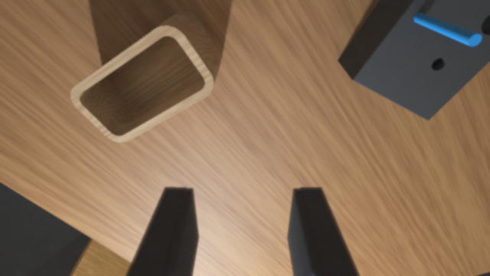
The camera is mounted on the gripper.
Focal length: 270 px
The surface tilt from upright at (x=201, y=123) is 90 degrees.
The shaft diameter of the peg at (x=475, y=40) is 0.5 cm.
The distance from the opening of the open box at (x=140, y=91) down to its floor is 4.2 cm.
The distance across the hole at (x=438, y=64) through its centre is 0.8 cm.
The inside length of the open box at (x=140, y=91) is 8.2 cm.
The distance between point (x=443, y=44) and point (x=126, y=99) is 22.7 cm.
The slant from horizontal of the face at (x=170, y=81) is 0 degrees.
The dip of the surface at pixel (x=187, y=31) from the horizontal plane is 90 degrees.
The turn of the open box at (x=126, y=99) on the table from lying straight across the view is 31 degrees.
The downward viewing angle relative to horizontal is 56 degrees.
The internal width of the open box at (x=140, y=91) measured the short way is 3.8 cm.
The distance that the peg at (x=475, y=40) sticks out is 4.8 cm.
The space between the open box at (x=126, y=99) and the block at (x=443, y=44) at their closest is 8.9 cm.
